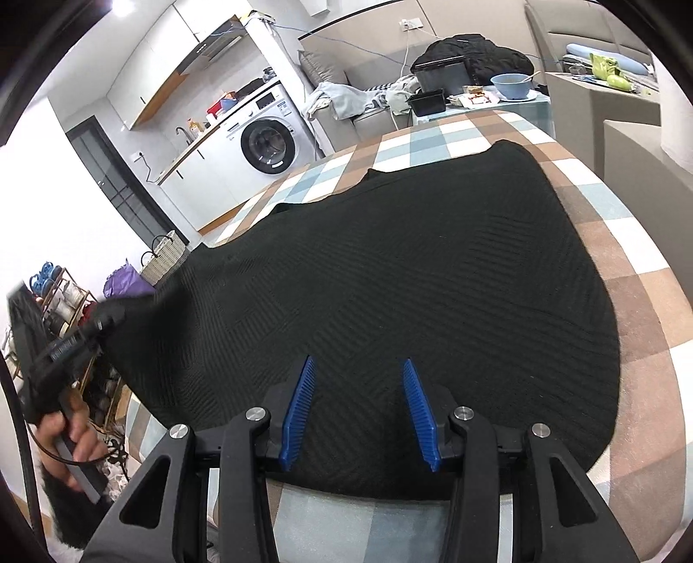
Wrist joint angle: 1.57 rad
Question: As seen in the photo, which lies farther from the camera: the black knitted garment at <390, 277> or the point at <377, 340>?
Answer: The black knitted garment at <390, 277>

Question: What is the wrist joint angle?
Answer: The wrist joint angle is 1.57 rad.

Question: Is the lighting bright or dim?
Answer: The room is brightly lit.

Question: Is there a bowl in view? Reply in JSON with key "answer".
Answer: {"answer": "yes"}

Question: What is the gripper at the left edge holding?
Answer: It is holding the edge of a piece of black textured fabric.

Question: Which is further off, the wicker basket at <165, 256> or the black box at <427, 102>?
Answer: The wicker basket

